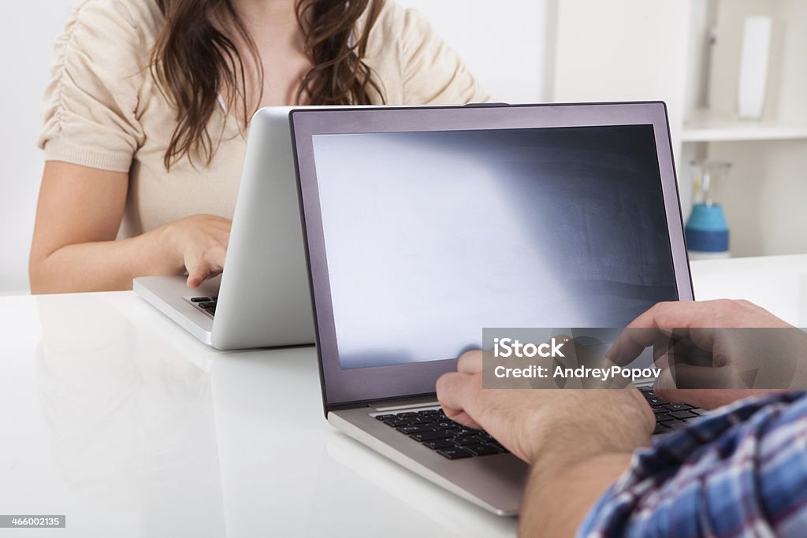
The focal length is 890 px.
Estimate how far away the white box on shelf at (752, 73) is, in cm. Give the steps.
Edges: (758, 15), (749, 118)
Real size ≈ 25.6 cm
Size in the image = √((758 − 749)² + (118 − 15)²) = 103 px
Depth = focal length × real size / size in the image = 890 × 25.6 / 103 = 221.2 cm
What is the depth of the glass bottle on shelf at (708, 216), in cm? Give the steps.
Edges: (709, 160), (706, 257)
Real size ≈ 23.7 cm
Size in the image = √((709 − 706)² + (257 − 160)²) = 97 px
Depth = focal length × real size / size in the image = 890 × 23.7 / 97 = 217.5 cm
